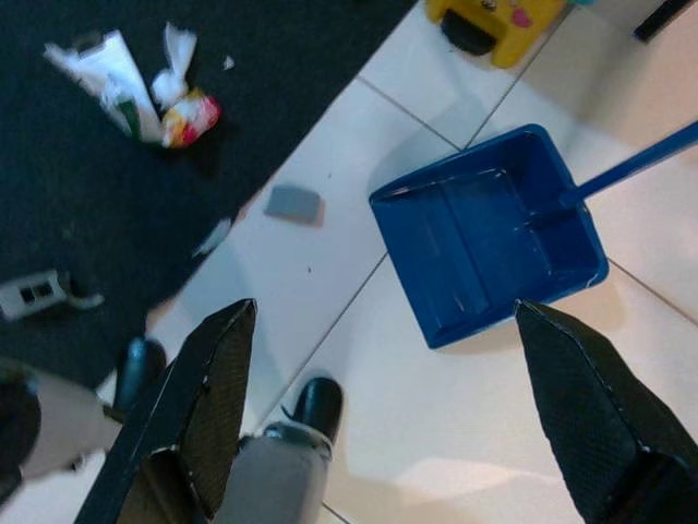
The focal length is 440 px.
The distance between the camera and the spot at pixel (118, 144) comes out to 725mm.
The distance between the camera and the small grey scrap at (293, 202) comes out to 730mm.
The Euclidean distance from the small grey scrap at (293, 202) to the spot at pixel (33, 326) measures 438mm.
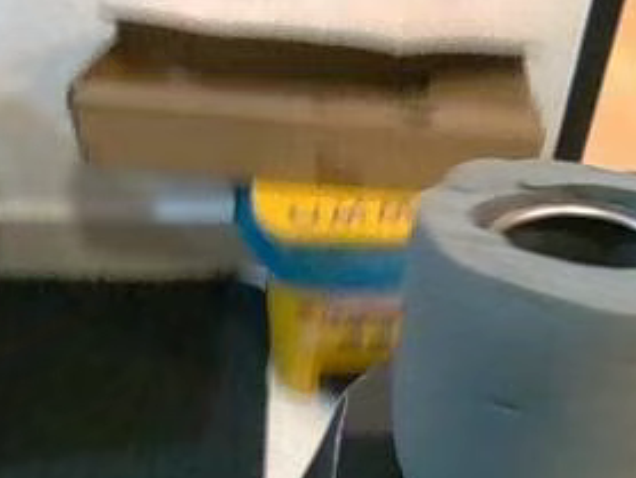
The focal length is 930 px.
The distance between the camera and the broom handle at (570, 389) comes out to 56mm.
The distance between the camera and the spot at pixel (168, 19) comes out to 949mm.
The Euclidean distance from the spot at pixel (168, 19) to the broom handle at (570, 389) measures 935mm.
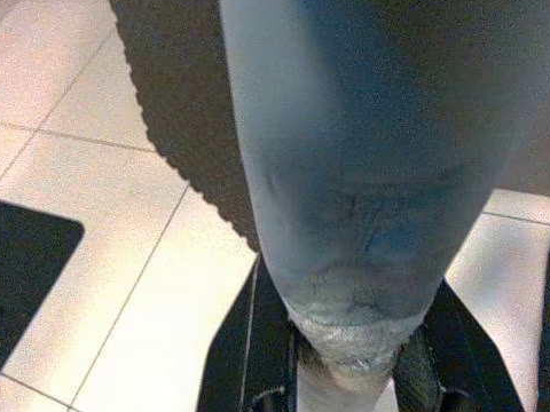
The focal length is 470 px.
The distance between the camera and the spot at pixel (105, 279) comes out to 985mm.
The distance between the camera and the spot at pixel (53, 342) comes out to 948mm.
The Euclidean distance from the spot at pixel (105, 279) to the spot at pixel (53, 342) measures 150mm.
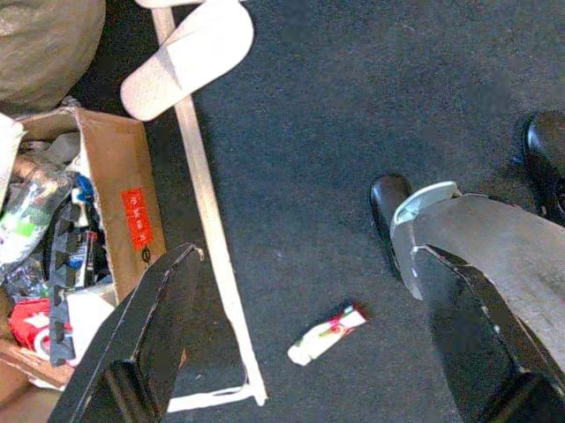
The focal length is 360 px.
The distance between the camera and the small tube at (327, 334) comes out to 631mm.
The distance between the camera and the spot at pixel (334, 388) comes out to 664mm.
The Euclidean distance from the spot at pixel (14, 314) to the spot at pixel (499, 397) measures 758mm.
